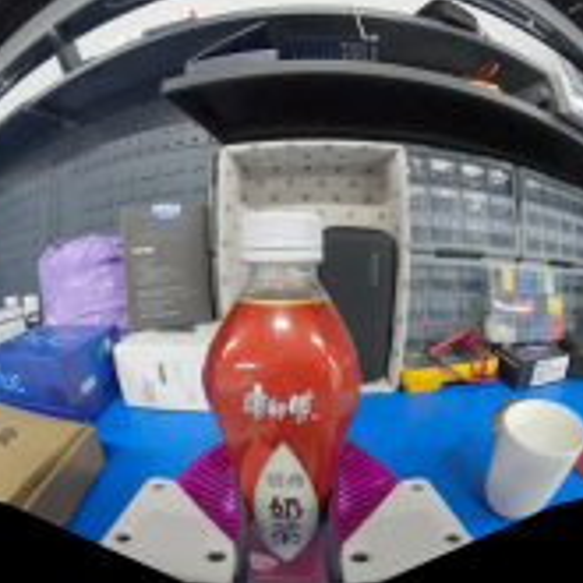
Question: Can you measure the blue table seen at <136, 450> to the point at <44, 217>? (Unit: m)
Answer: 0.817 m

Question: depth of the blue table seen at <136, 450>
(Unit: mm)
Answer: 280 mm

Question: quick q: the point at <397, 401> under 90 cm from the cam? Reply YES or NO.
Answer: YES

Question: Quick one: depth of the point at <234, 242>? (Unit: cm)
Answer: 43.5 cm

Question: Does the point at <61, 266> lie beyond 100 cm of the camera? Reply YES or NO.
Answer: NO

